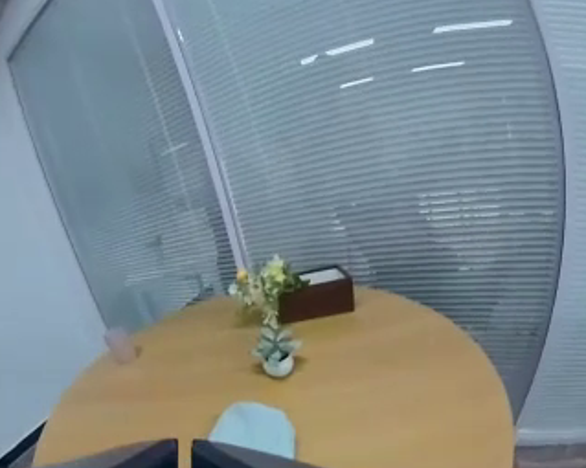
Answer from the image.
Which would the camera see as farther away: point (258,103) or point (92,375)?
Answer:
point (258,103)
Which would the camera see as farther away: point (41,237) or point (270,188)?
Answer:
point (41,237)
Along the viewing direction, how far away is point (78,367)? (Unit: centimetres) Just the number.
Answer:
129.0
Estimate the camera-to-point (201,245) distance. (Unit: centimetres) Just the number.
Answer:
112.5
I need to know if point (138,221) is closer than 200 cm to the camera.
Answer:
Yep.
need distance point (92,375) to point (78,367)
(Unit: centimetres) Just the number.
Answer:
118.5
